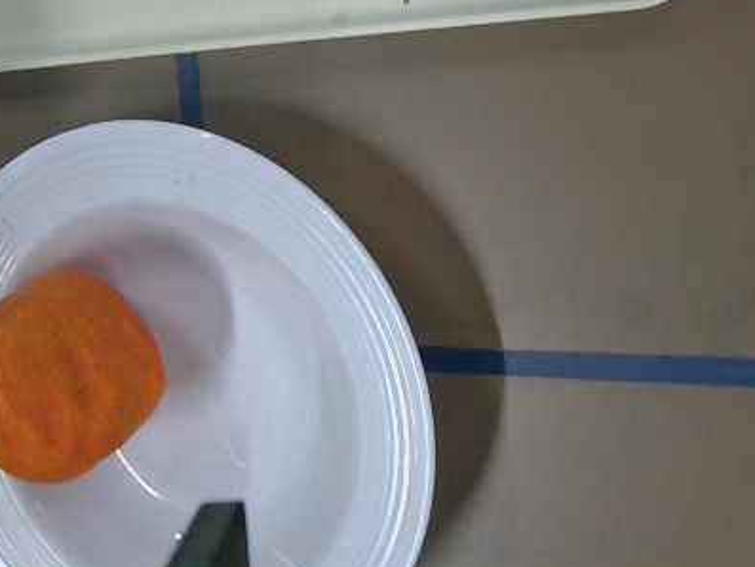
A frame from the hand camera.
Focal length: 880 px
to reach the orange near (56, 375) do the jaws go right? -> no
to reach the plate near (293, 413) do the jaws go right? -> no
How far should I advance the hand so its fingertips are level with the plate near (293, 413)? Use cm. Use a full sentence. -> The approach depth from the fingertips to the plate near (293, 413) is about 18.0 cm.
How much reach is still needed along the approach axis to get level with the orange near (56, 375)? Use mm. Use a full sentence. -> Along the gripper's pointing direction, the orange near (56, 375) lies ahead of the fingertips by 147 mm.
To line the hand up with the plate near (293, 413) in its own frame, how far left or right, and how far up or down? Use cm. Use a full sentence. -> To line the gripper up with the plate near (293, 413) in its own frame, it should move 7.2 cm to the left and 4.3 cm down.
